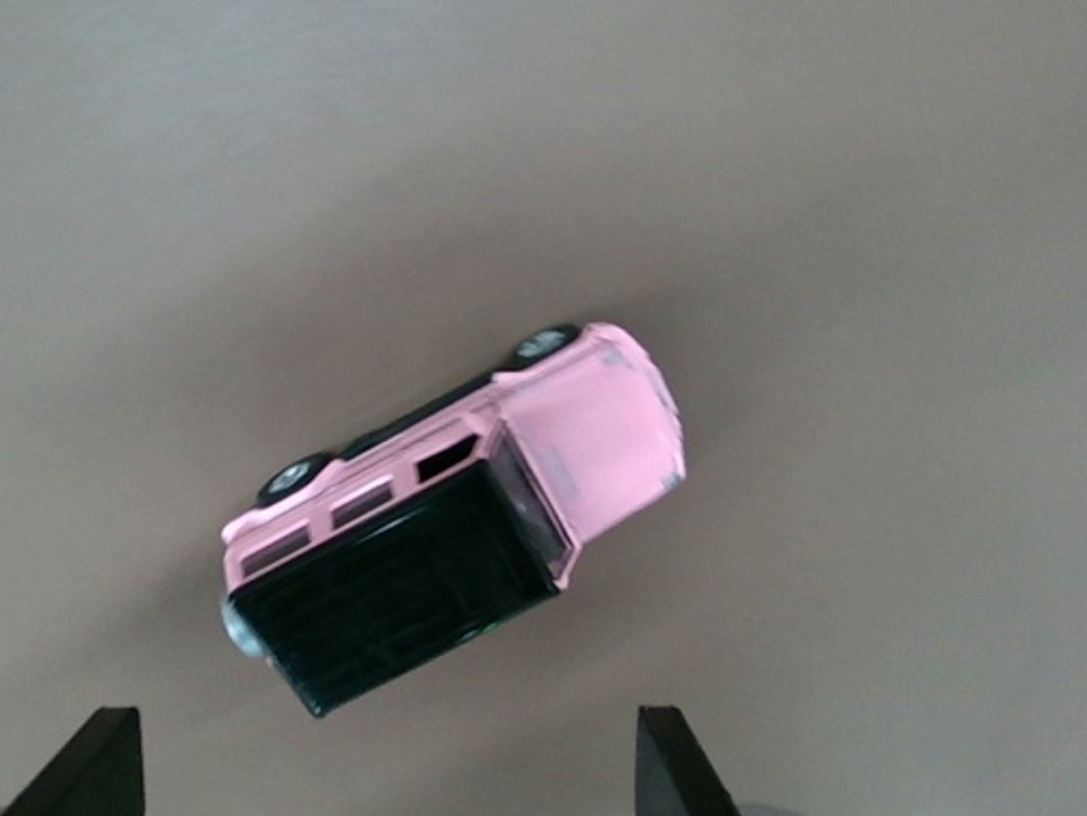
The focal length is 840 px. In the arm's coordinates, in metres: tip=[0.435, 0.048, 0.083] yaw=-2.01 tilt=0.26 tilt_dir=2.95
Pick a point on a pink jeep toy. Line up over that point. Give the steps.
Pink jeep toy: at (382, 550)
Where the gripper would land: (389, 606)
Error right in the picture ~ -0.001 m
Error up in the picture ~ 0.015 m
Picture right, in the arm's axes = (cos(yaw), sin(yaw)) = (cos(-2.01), sin(-2.01)) = (-0.425, -0.905)
Picture up, in the arm's axes = (-sin(yaw), cos(yaw)) = (0.905, -0.425)
Move = error right * picture right + error up * picture up = -0.001 * (-0.425, -0.905) + 0.015 * (0.905, -0.425) = (0.014, -0.005) m
Target = tip + move = (0.435, 0.048) + (0.014, -0.005) = (0.449, 0.043) m
Length of the move = sqrt(0.014**2 + (-0.005)**2) = 0.015 m
Lined up already (within 0.02 m)? 0.015 < 0.02, so yes
